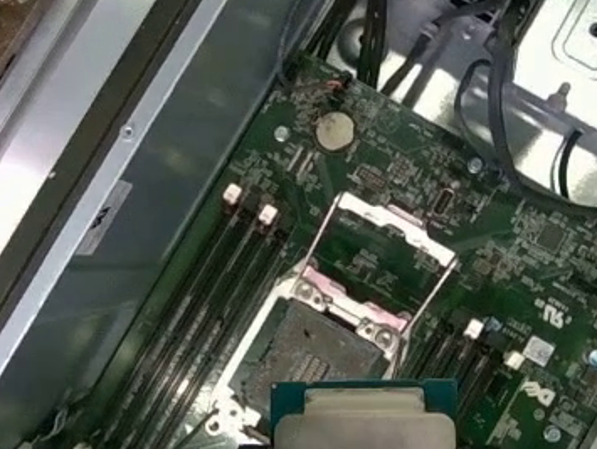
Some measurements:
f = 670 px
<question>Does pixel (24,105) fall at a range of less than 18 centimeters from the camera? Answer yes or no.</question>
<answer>no</answer>
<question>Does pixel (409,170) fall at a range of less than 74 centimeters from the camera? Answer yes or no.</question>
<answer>yes</answer>
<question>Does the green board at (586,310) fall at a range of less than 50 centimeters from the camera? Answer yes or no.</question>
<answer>yes</answer>
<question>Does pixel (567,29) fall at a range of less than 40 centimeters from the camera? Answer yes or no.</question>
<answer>yes</answer>
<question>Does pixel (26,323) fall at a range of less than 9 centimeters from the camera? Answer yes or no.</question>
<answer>no</answer>
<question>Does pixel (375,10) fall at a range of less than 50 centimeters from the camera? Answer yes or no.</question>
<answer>yes</answer>
